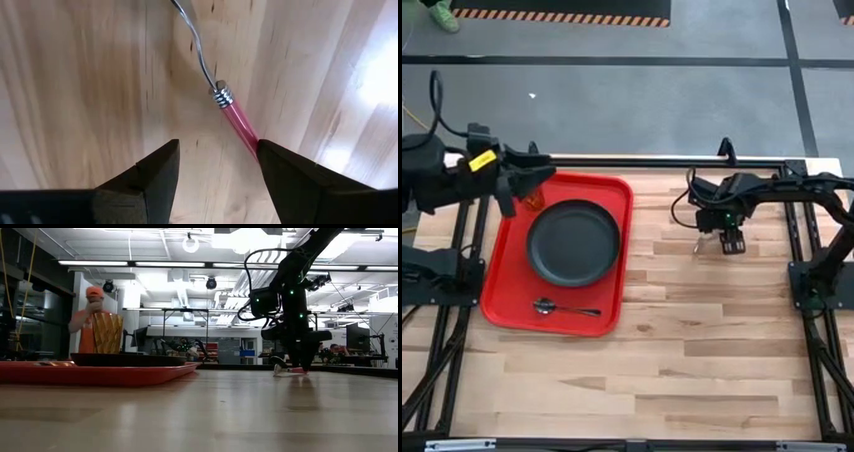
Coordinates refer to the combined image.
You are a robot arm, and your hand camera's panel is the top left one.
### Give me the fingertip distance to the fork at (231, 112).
~0.020 metres.

